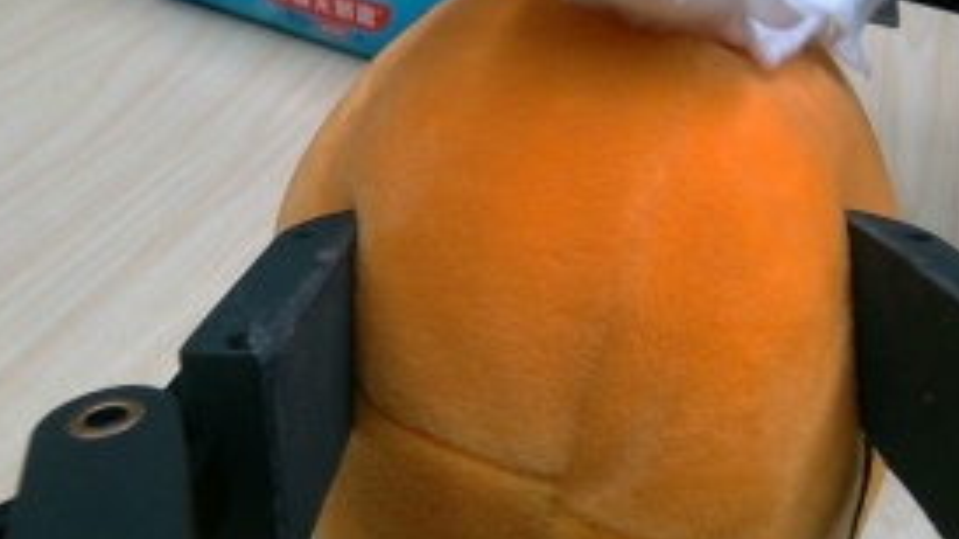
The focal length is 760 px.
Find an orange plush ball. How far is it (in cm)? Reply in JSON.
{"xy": [596, 299], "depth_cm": 7.4}
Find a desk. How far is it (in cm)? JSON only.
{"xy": [5, 190], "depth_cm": 23.8}
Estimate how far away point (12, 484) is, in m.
0.171
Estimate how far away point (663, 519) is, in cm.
7.2
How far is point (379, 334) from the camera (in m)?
0.083
